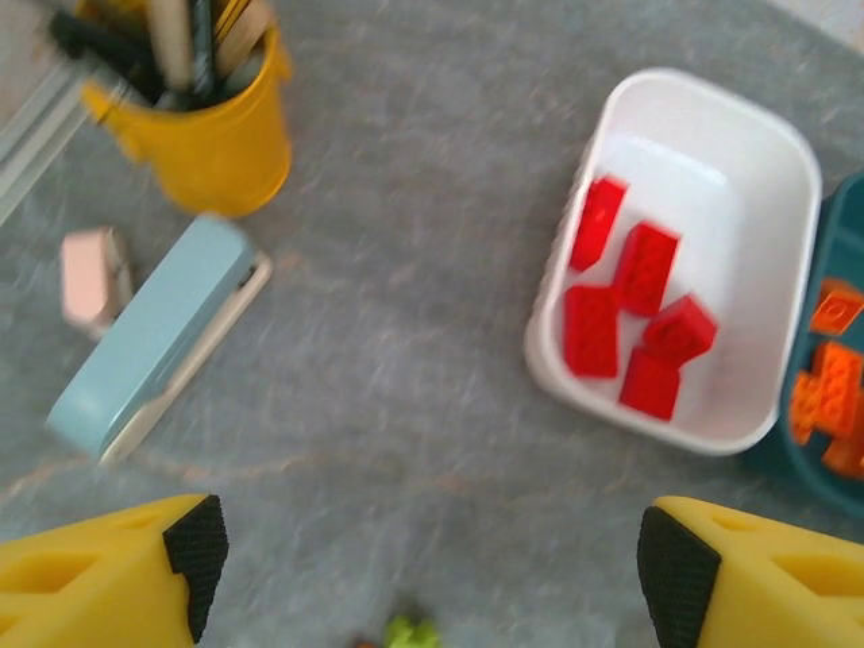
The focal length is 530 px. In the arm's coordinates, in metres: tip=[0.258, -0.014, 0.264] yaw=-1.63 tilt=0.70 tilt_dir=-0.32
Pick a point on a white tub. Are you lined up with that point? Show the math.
White tub: at (702, 135)
Spot straight below the gripper: (351, 468)
Offset right in the picture ~ 0.258 m
Offset up in the picture ~ 0.243 m
Picture right, in the arm's axes = (cos(yaw), sin(yaw)) = (cos(-1.63), sin(-1.63)) = (-0.059, -0.998)
Picture up, in the arm's axes = (-sin(yaw), cos(yaw)) = (0.998, -0.059)
Move = offset right * picture right + offset up * picture up = 0.258 * (-0.059, -0.998) + 0.243 * (0.998, -0.059) = (0.227, -0.272) m
Target = tip + move = (0.258, -0.014) + (0.227, -0.272) = (0.485, -0.286) m
Distance to move = sqrt(0.227**2 + (-0.272)**2) = 0.354 m
Lined up (within 0.02 m)? 0.354 >= 0.02, so no
